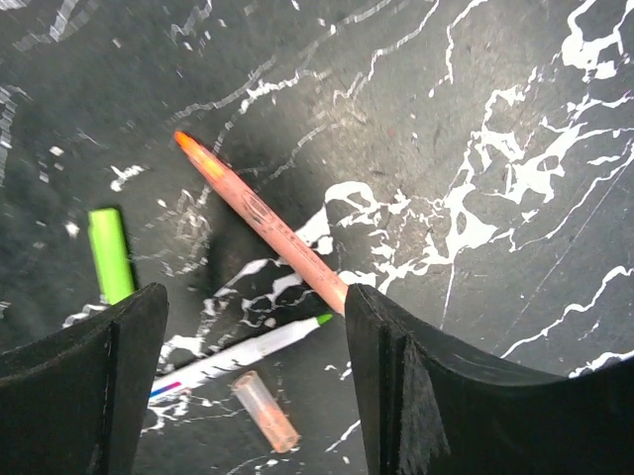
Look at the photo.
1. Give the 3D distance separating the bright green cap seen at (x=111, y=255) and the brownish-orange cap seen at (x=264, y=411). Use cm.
9.9 cm
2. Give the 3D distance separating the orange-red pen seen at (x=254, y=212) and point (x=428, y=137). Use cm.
7.9 cm
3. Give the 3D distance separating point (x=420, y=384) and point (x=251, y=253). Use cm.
12.2 cm
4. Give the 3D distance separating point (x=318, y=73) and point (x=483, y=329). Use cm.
13.4 cm
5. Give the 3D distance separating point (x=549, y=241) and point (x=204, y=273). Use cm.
15.1 cm
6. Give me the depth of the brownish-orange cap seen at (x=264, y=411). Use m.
0.197 m
